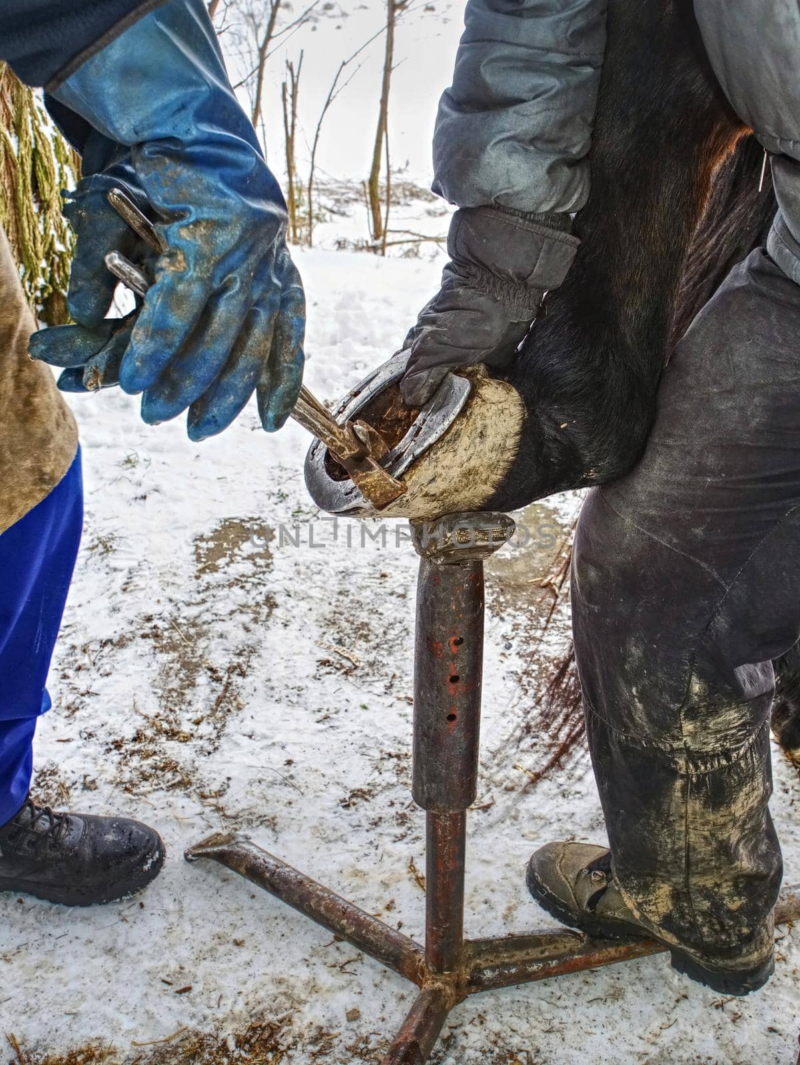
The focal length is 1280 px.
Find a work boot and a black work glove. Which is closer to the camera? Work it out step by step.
Work boot: at (611, 917), depth ≈ 137.0 cm
Black work glove: at (487, 294), depth ≈ 113.2 cm
Comparison: 113.2 < 137.0
Closer: black work glove
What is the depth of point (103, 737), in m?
1.682
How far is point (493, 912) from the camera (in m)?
1.429
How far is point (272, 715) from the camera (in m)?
1.747
